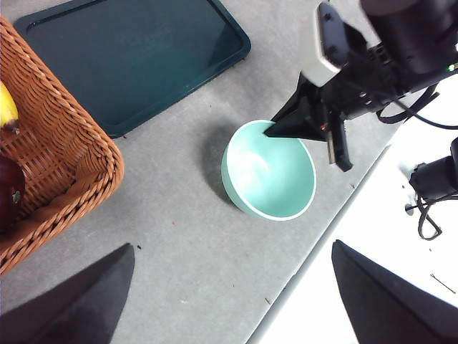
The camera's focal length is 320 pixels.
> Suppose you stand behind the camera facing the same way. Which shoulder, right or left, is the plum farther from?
right
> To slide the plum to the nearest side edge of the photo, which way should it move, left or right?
left
